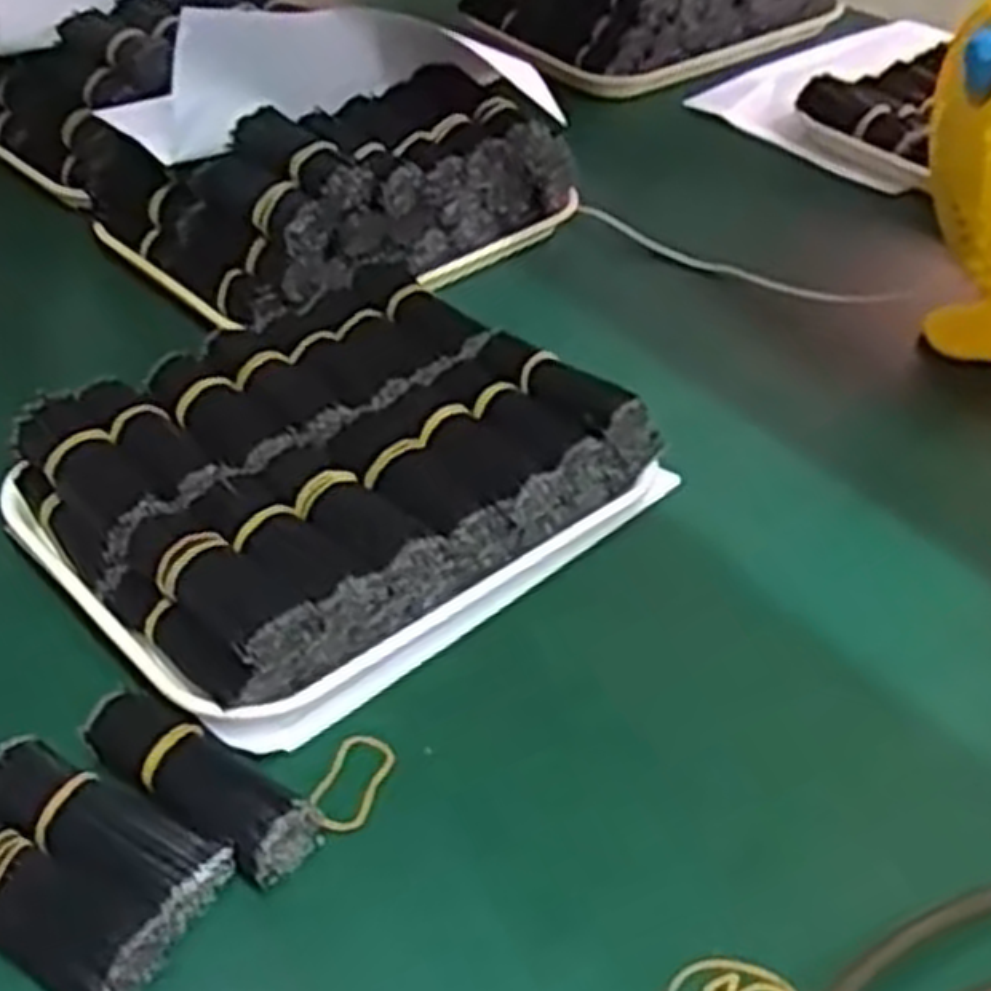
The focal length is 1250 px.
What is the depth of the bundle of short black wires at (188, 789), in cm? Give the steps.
Opposite edges: (99, 703), (302, 862)
Physical size ≈ 10.6 cm
Apparent size = √((302 - 99)² + (862 - 703)²) = 258 px
Depth = focal length · physical size / apparent size = 1250 · 10.6 / 258 = 51.4 cm
